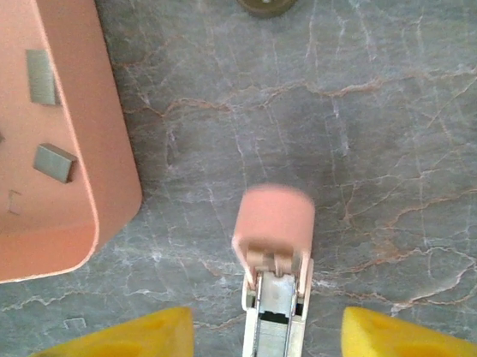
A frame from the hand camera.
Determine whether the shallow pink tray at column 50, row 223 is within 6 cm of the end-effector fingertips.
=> No.
